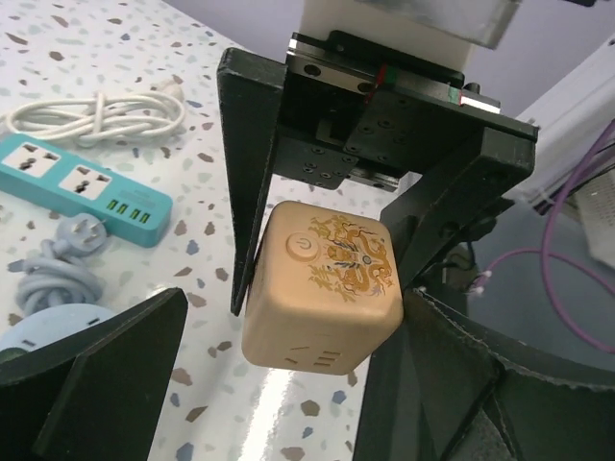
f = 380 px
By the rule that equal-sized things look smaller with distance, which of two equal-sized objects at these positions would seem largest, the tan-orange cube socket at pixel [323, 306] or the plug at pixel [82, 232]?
the tan-orange cube socket
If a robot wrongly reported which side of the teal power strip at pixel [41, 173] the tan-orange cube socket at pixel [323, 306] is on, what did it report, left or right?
left
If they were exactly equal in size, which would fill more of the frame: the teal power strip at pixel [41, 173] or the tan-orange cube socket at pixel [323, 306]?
the tan-orange cube socket
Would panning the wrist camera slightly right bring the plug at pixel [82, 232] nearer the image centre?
no
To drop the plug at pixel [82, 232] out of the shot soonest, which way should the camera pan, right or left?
right
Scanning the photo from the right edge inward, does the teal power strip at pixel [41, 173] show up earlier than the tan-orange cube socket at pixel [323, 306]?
no
